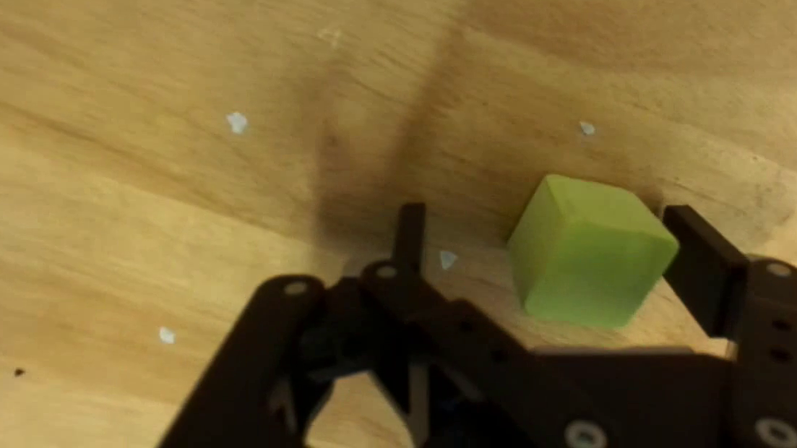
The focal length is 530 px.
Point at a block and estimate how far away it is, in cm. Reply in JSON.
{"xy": [595, 253], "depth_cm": 13.4}
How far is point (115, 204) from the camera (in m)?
0.15
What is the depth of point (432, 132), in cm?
15.0
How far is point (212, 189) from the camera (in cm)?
15.1
